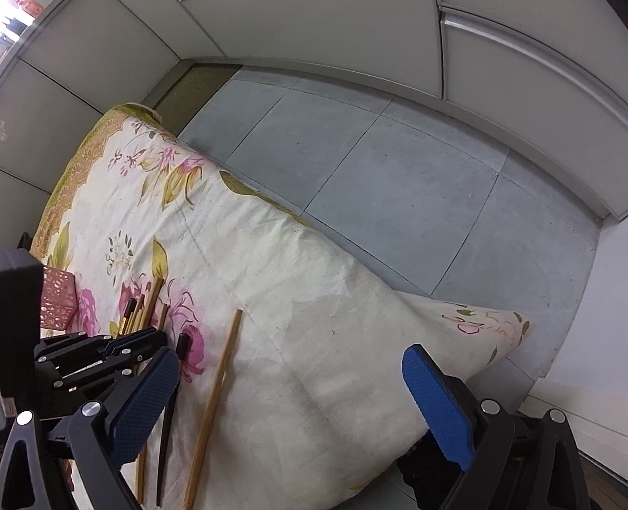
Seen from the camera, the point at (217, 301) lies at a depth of 20 cm.
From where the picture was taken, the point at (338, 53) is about 50 cm away.
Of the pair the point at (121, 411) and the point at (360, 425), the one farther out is the point at (360, 425).
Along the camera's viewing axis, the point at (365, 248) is 51 cm out.
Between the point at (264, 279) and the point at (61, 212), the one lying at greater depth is the point at (61, 212).
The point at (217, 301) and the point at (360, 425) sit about 13 cm from each other.
